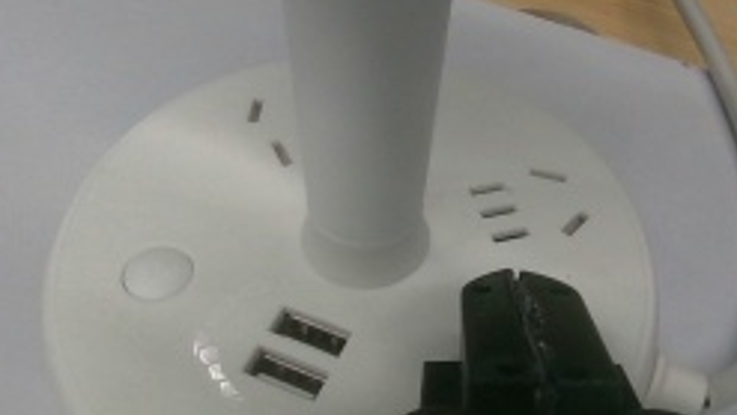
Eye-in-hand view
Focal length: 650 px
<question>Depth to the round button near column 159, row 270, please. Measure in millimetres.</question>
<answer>117 millimetres.</answer>
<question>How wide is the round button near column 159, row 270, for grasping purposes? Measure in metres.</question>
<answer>0.012 metres.</answer>
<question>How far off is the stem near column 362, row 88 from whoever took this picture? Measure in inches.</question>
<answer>3.3 inches.</answer>
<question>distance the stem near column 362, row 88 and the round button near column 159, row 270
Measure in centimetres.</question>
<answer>5.7 centimetres.</answer>
